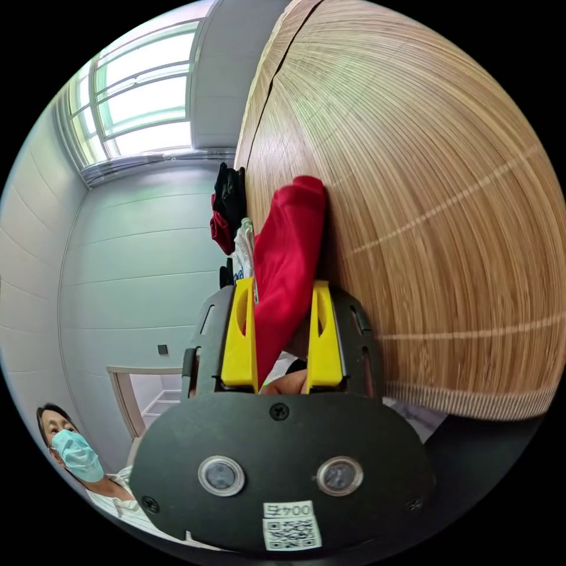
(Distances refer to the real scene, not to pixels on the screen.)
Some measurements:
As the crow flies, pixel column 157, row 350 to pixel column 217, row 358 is 1.98 metres.
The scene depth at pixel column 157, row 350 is 1.38 metres.
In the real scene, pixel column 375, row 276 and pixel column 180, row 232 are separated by 2.16 metres, point to point.
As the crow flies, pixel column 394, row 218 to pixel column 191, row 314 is 1.87 metres.
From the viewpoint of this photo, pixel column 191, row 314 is 1.58 metres away.
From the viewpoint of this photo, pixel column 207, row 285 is 1.69 metres away.
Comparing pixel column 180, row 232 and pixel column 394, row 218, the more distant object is pixel column 180, row 232.
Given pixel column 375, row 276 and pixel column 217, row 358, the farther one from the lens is pixel column 375, row 276.
